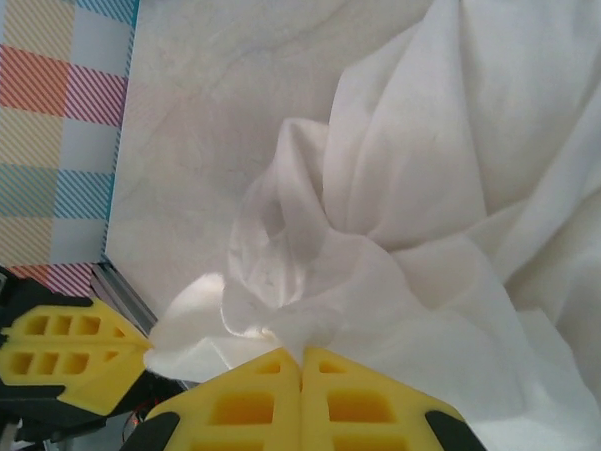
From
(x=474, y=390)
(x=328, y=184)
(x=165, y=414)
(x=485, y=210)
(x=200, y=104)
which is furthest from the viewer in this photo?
(x=200, y=104)

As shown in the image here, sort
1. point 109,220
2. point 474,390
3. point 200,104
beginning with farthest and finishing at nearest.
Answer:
point 109,220, point 200,104, point 474,390

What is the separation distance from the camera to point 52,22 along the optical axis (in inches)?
23.12

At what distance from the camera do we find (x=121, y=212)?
0.635 meters

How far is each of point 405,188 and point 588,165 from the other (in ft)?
0.244

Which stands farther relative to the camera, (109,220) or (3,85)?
(109,220)

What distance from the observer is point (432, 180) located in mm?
189

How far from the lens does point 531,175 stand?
175mm

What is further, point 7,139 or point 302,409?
point 7,139

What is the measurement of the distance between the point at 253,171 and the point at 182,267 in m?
0.174

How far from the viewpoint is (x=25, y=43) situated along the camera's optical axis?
573 millimetres

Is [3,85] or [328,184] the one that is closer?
[328,184]

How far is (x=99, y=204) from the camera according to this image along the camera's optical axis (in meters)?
0.712

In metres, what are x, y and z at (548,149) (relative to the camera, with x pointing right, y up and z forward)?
(0.107, 0.033, 0.169)

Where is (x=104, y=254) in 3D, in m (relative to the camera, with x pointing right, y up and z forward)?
(-0.376, -0.056, 0.744)

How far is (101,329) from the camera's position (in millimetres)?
195

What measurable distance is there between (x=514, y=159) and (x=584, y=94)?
0.114 feet

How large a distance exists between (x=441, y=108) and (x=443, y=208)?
0.047m

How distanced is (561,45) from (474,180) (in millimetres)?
62

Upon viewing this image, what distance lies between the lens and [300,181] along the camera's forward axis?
0.245 m

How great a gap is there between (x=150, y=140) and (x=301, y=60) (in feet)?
1.023

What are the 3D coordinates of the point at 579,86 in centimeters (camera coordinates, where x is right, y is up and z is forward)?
(11.2, 5.6, 15.7)

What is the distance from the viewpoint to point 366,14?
283 millimetres
